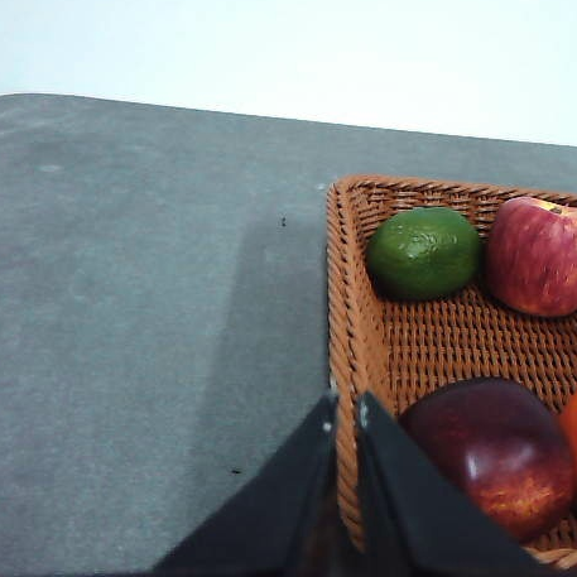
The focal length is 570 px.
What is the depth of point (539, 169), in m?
0.657
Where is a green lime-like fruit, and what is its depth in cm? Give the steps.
Position in the image: (422, 255)
Edge pixels: (366, 253), (480, 253)
Size in the image = 480 − 366 = 114 px
True size ≈ 7.1 cm
Distance from the camera = focal length × true size / size in the image = 570 × 7.1 / 114 = 35.5 cm
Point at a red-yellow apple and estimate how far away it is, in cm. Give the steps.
Position in the image: (546, 249)
Edge pixels: (532, 313), (556, 204)
Size in the image = √((556 − 532)² + (313 − 204)²) = 112 px
True size ≈ 6.7 cm
Distance from the camera = focal length × true size / size in the image = 570 × 6.7 / 112 = 34.1 cm
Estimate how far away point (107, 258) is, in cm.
39.3
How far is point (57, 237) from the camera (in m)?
0.409
